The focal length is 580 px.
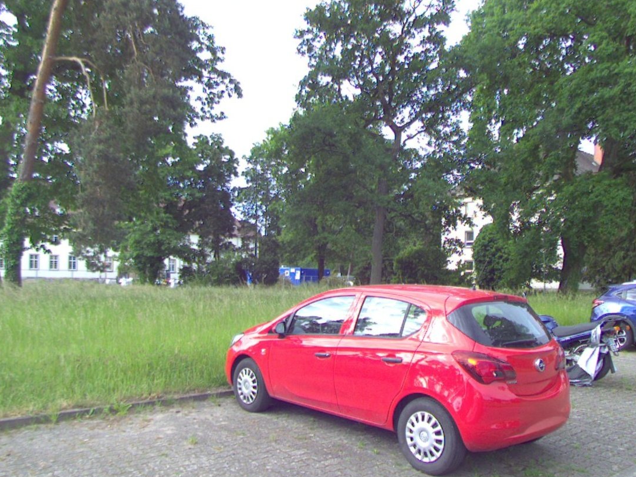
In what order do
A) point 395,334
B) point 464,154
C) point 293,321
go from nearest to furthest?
point 395,334 < point 293,321 < point 464,154

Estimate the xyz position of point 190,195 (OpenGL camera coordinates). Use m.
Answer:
(-11.30, 3.65, -51.43)

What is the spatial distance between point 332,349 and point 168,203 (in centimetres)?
4934

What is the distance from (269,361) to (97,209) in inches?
669

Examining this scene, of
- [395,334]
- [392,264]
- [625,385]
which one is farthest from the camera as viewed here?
[392,264]

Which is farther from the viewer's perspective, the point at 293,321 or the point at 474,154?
the point at 474,154

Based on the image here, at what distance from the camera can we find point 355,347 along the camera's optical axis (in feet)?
17.5

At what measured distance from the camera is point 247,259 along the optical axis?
51556 millimetres

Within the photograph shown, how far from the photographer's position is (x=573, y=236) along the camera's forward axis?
31.1m

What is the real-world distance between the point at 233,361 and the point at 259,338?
53cm

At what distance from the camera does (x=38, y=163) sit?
25479 mm

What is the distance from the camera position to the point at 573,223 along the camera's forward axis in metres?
31.2

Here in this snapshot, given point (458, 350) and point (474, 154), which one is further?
point (474, 154)

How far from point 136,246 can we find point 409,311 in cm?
4850

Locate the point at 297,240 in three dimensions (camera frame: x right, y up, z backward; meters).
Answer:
(-1.87, -0.18, -52.55)

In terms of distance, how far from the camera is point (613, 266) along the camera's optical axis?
49139 mm

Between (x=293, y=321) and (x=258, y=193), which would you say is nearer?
(x=293, y=321)

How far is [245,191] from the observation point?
166ft

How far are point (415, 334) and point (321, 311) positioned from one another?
3.99 ft

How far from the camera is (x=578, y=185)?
3160cm

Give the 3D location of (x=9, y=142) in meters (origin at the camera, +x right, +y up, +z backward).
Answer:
(-13.06, 3.89, -24.46)

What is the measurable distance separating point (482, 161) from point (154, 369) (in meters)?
25.1

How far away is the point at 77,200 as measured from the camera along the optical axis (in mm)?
20894
